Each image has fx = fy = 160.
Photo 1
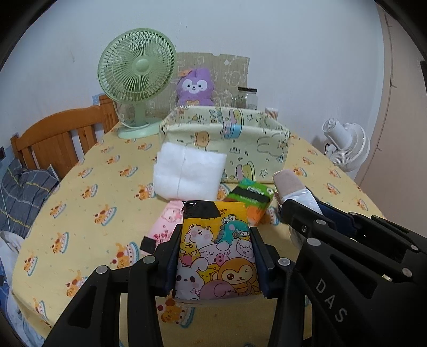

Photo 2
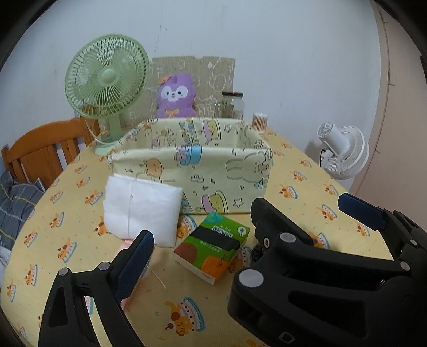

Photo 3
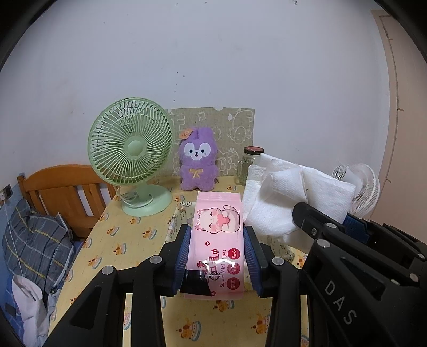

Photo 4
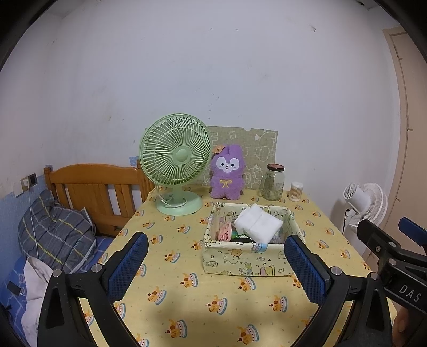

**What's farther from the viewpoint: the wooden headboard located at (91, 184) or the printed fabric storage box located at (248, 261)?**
the wooden headboard

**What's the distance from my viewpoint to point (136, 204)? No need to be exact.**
80 cm

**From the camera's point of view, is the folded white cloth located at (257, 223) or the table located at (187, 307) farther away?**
the folded white cloth

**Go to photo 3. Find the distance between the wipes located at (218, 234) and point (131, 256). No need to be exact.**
30 cm

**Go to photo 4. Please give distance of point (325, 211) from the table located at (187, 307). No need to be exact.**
91 cm

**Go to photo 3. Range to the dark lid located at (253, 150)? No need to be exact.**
54 cm

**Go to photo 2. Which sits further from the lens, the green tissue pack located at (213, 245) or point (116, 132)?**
point (116, 132)

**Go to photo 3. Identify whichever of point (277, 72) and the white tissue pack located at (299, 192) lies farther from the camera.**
point (277, 72)

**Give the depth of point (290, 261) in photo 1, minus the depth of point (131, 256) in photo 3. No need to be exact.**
-24 cm

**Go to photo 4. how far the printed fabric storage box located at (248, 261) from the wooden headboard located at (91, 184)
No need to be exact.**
91 cm

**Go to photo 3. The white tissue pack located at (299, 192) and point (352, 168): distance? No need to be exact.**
84 cm

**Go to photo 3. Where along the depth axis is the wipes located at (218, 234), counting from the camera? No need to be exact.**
12 cm

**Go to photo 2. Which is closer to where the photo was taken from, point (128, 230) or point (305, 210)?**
point (128, 230)

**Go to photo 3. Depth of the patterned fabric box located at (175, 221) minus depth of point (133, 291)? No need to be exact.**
24 cm

